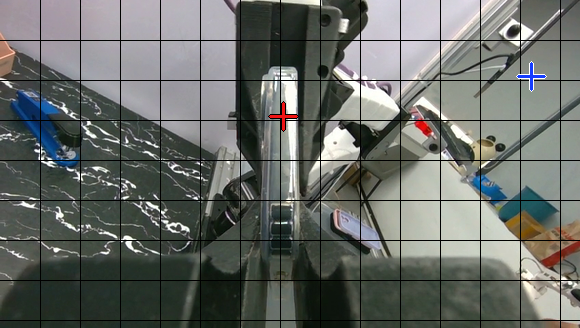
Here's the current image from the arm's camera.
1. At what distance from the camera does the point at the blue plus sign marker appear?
2.50 m
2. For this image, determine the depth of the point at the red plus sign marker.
0.10 m
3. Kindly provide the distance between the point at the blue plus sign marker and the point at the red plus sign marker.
3.29 m
